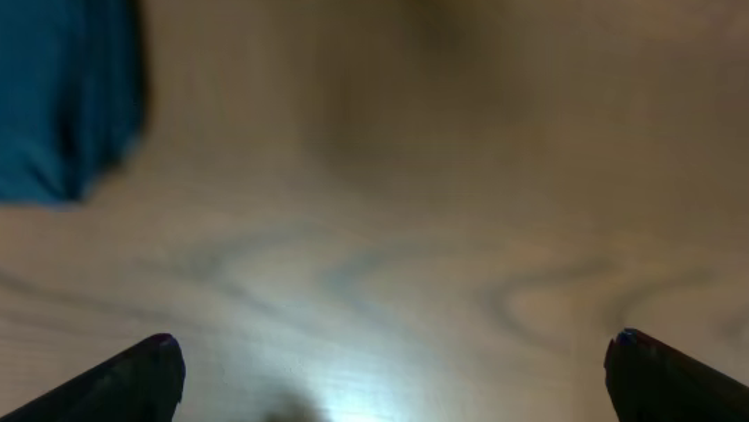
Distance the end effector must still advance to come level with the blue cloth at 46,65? 8.0 in
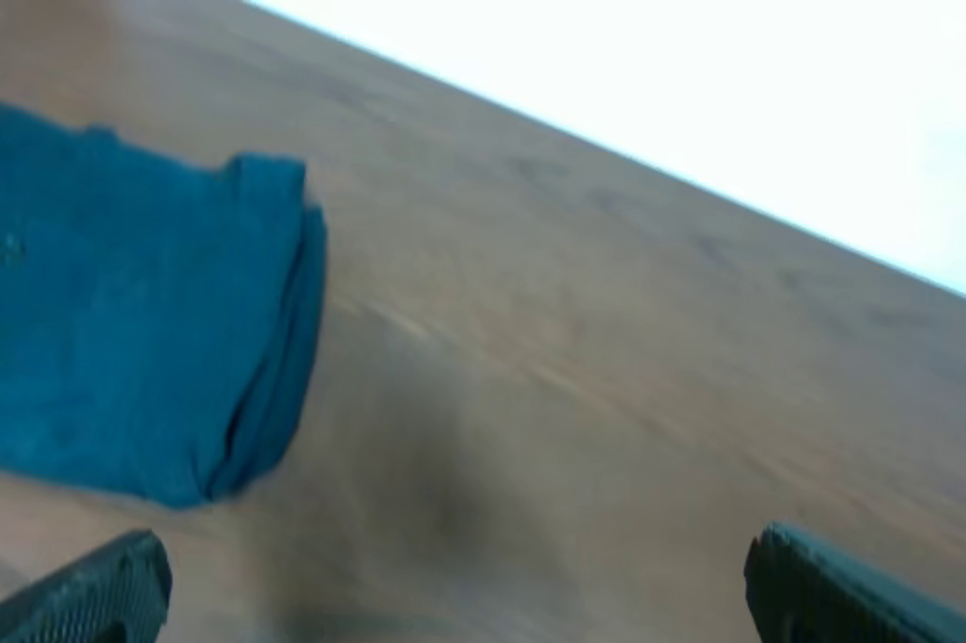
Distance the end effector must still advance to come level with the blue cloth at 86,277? 11.0 in
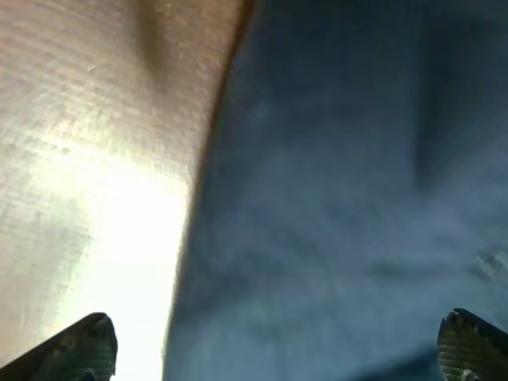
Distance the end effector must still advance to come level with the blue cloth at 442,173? 3.6 in
